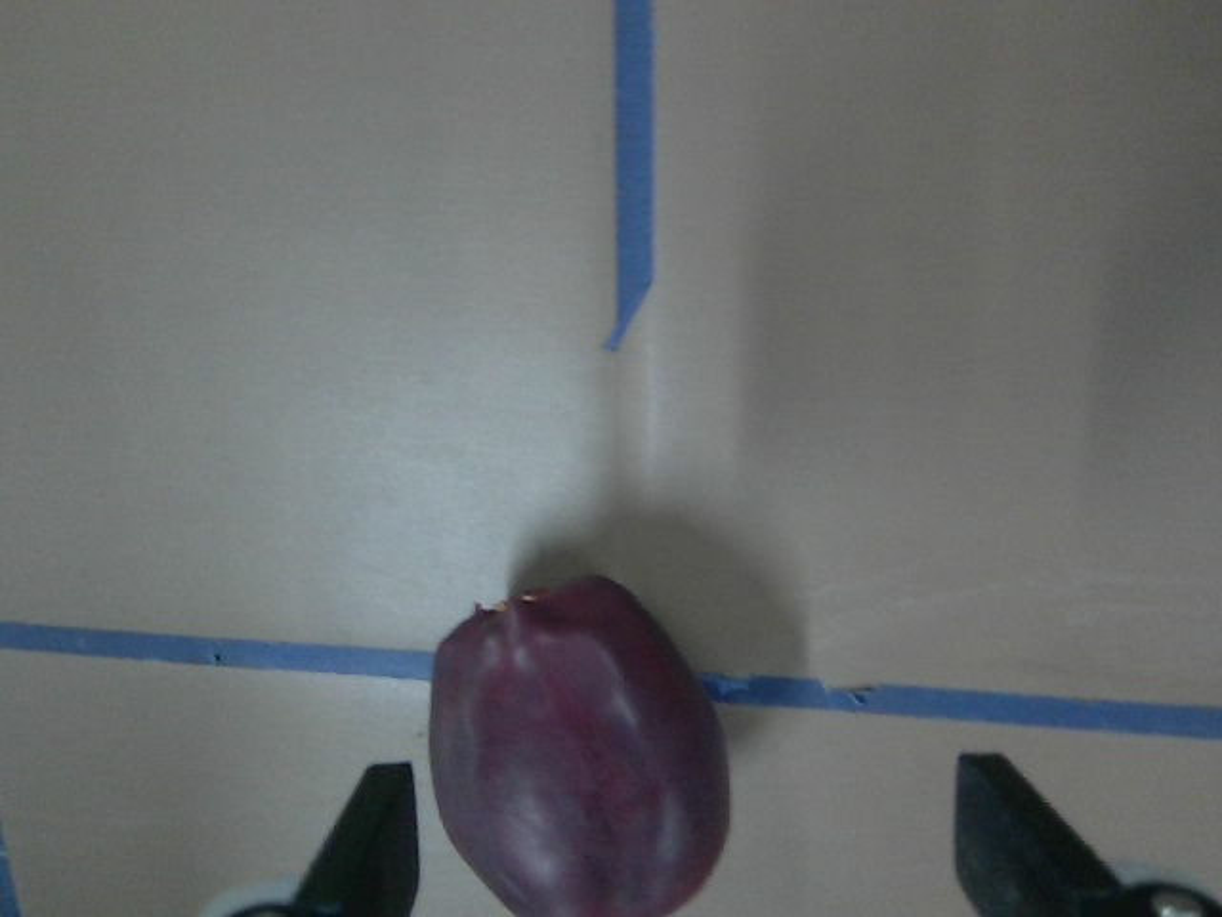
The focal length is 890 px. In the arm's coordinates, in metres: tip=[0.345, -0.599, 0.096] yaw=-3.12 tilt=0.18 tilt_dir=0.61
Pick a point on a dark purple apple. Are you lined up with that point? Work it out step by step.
Dark purple apple: pixel (575, 730)
Going straight down, the gripper lands at: (706, 589)
Offset right in the image ≈ -0.028 m
Offset up in the image ≈ -0.018 m
Image right, in the arm's axes = (cos(yaw), sin(yaw)) = (cos(-3.12), sin(-3.12)) = (-1.000, -0.022)
Image up, in the arm's axes = (-sin(yaw), cos(yaw)) = (0.022, -1.000)
Move = offset right · image right + offset up · image up = -0.028 · (-1.000, -0.022) + (-0.018) · (0.022, -1.000) = (0.028, 0.019) m
Goal = tip + move = (0.345, -0.599) + (0.028, 0.019) = (0.373, -0.580) m
Distance to move = √(0.028² + 0.019²) = 0.034 m
Lined up (within 0.02 m)? 0.034 ≥ 0.02, so no
